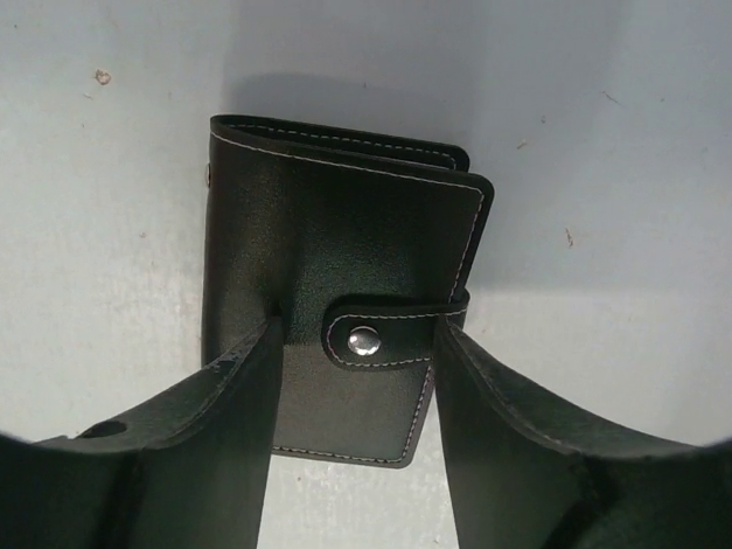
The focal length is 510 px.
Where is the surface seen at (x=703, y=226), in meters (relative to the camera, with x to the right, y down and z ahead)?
(0.104, -0.015, 0.154)

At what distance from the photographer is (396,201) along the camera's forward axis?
0.130 m

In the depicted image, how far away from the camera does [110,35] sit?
0.136 m

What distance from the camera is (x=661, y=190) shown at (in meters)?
0.150

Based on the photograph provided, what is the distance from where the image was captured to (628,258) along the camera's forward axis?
6.25 inches

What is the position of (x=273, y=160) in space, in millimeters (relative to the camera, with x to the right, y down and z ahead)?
(-23, -28, 125)

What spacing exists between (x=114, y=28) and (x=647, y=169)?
15.5 centimetres

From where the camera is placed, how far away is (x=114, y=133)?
0.146 metres

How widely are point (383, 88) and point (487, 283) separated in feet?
0.225

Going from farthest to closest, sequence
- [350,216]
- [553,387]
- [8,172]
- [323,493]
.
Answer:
[323,493] → [553,387] → [8,172] → [350,216]

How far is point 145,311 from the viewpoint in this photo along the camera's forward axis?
17.1cm

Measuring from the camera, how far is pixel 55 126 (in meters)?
0.146

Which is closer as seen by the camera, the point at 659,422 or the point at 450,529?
the point at 659,422

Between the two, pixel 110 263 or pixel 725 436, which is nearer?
pixel 110 263

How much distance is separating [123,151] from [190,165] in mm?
20

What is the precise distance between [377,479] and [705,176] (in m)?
0.155

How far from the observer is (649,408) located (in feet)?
0.599

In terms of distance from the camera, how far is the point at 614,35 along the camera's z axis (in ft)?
0.437

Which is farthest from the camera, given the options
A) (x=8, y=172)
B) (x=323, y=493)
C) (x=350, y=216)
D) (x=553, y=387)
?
(x=323, y=493)

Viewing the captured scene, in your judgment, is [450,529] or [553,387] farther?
[450,529]

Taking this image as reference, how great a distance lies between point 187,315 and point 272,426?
0.060 meters

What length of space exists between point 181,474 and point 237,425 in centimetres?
2.9

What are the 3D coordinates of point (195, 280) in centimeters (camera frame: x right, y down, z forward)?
(-5.6, 0.2, 16.6)
